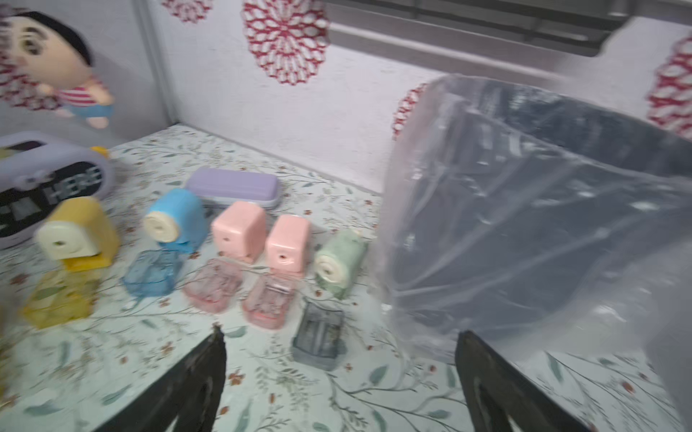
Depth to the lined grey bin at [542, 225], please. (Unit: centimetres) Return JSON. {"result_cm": 16.9}
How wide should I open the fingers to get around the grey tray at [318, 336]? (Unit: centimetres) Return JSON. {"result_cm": 6.5}
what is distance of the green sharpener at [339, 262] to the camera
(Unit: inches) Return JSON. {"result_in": 12.5}
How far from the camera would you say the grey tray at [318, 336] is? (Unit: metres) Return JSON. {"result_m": 0.330}
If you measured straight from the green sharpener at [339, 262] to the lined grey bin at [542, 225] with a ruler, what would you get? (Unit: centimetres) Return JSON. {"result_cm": 21.5}
